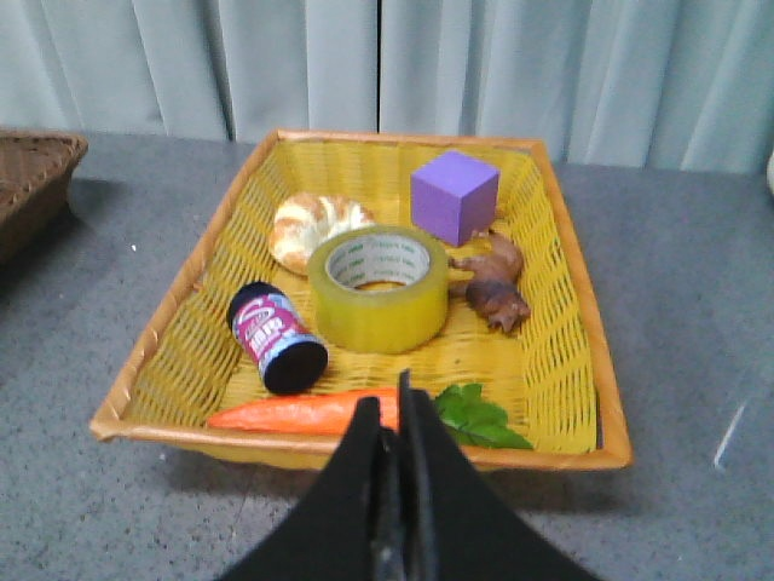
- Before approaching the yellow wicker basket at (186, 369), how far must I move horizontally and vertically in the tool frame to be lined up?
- left: 134 mm and down: 125 mm
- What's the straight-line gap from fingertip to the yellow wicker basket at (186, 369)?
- 308 mm
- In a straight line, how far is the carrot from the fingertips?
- 263 mm
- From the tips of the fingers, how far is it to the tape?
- 312 mm
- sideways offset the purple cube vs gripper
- right: 58 mm
